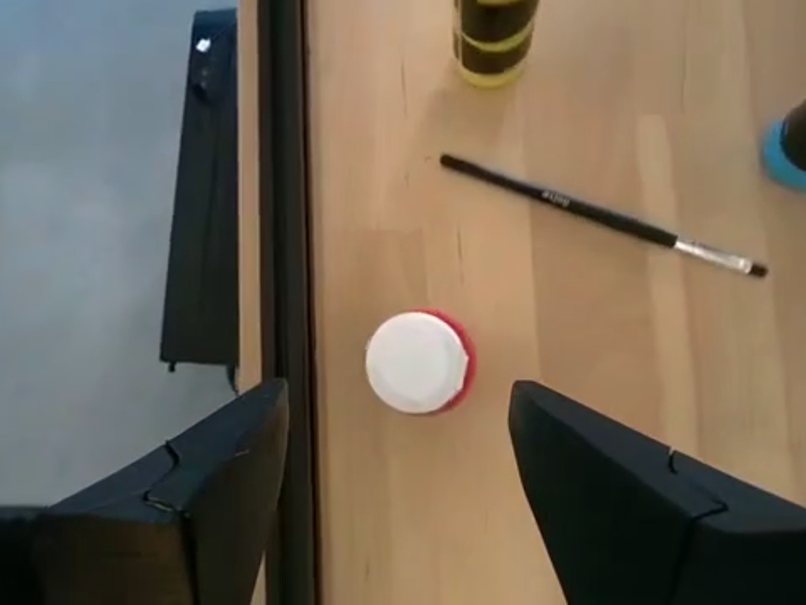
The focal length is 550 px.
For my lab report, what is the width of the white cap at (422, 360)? About 3.0cm.
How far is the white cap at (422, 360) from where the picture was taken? About 14.4cm.
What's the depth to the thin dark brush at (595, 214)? About 23.1cm.
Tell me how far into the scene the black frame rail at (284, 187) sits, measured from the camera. About 25.2cm.
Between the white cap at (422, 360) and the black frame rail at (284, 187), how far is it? About 13.8cm.
